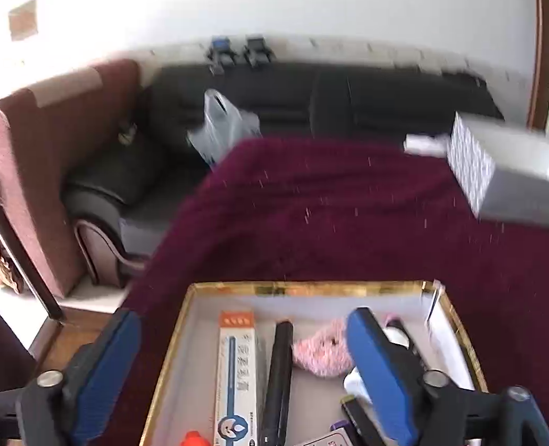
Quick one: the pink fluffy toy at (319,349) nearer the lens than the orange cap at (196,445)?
no
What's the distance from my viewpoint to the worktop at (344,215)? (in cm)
42.8 centimeters
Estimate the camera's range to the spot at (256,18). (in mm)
1370 millimeters
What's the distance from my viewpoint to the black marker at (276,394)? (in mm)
196 millimeters
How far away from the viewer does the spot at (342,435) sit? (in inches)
6.4 inches
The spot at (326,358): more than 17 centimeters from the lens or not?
yes
